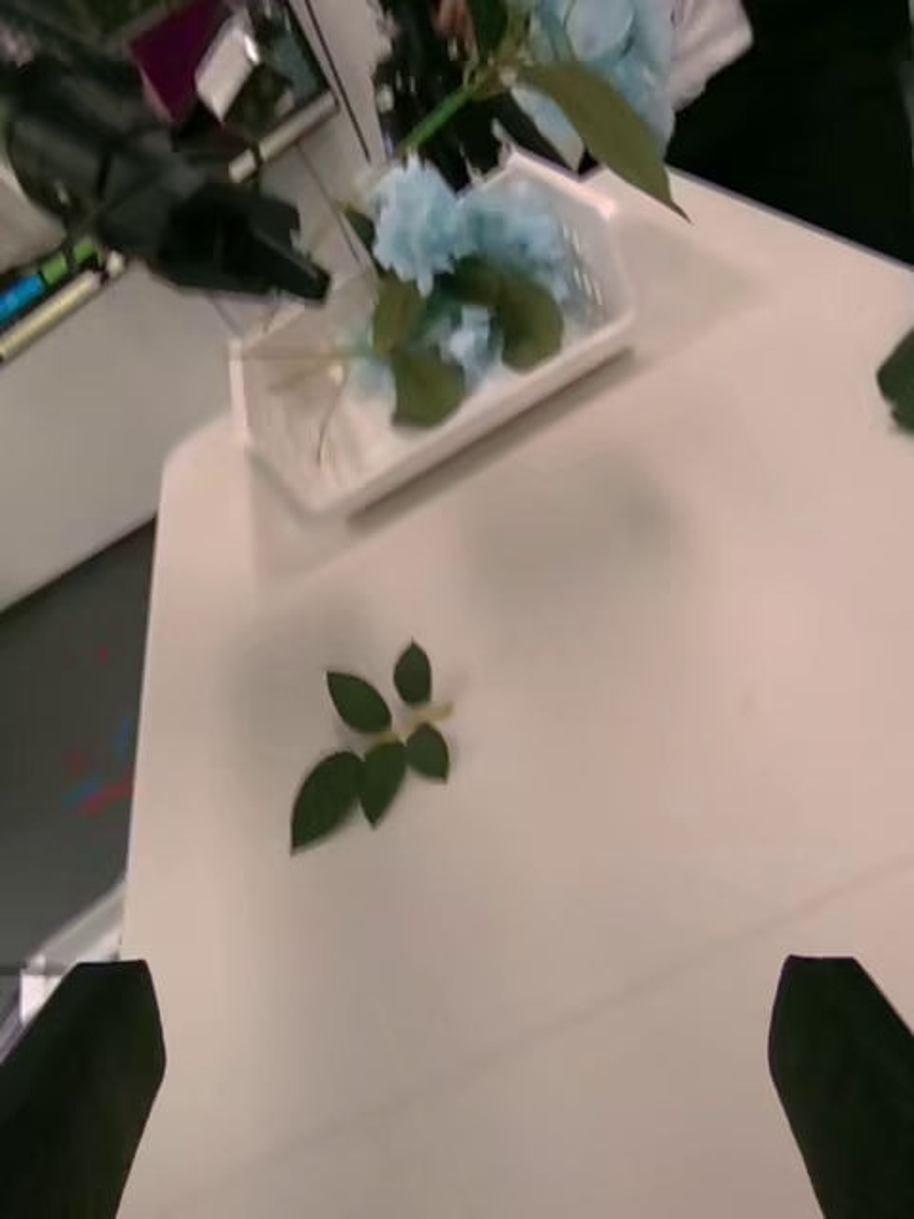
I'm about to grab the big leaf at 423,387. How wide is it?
Roughly 7.0 cm
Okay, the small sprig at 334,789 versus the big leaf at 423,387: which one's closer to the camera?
The small sprig
